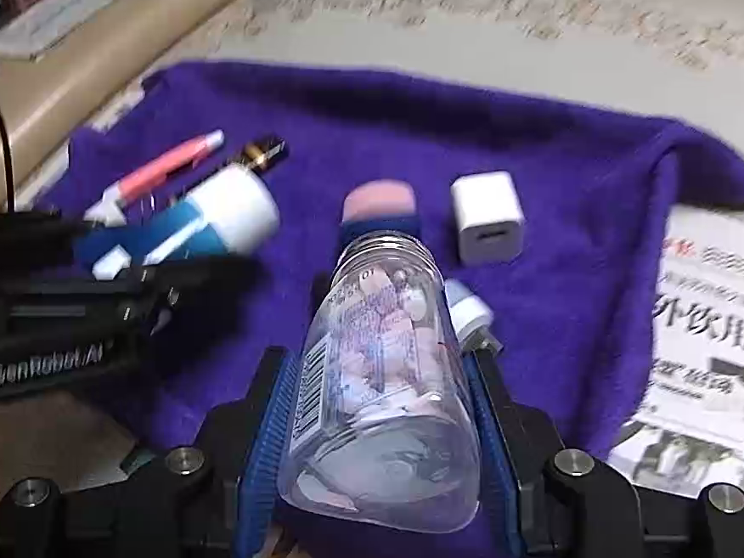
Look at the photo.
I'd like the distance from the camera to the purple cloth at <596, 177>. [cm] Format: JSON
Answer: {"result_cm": 22.4}
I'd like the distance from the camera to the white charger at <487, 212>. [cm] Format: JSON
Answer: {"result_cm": 20.9}
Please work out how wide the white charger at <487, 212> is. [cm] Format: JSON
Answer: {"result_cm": 2.7}
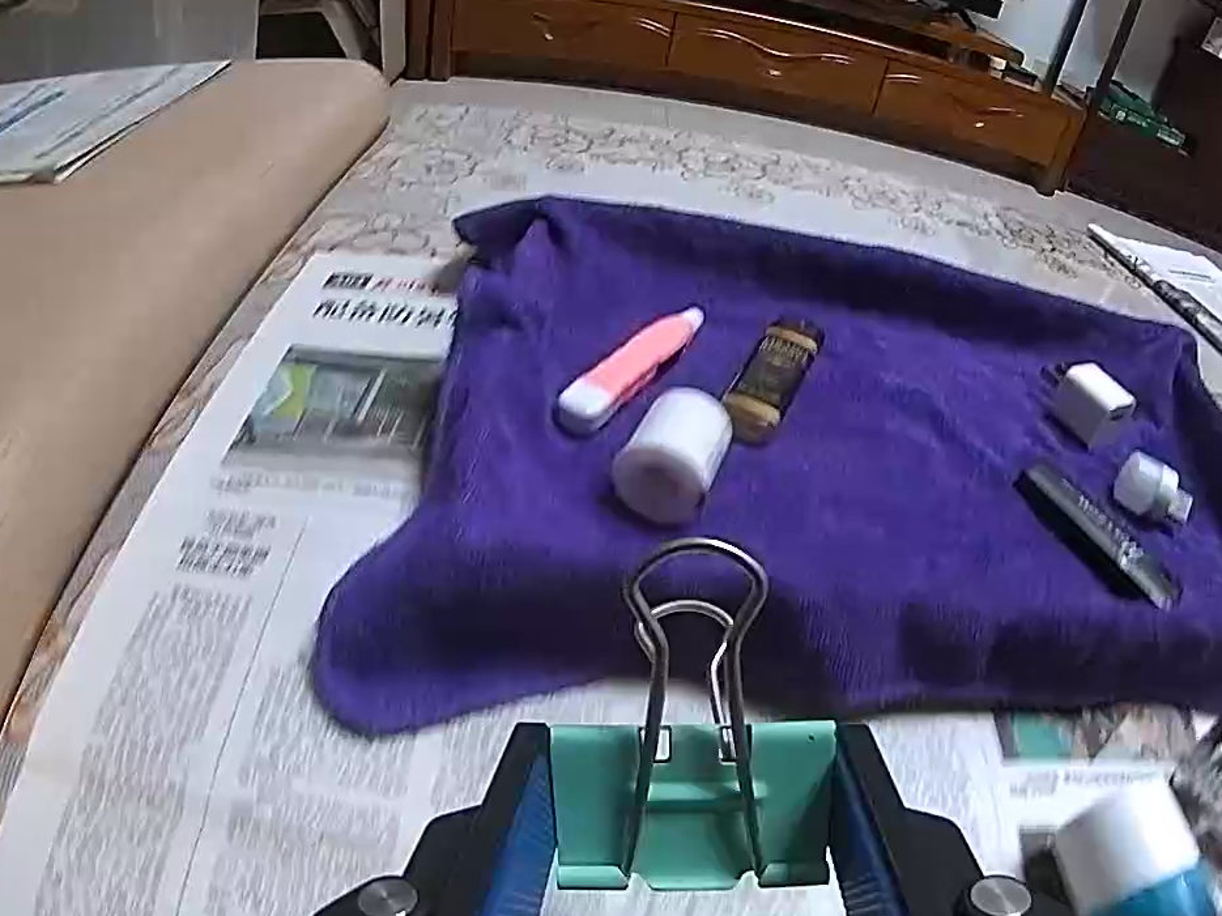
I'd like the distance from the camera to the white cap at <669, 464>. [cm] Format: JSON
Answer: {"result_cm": 23.3}
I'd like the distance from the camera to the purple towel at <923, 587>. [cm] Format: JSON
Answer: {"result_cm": 20.4}
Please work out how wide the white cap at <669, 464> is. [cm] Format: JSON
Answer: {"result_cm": 2.6}
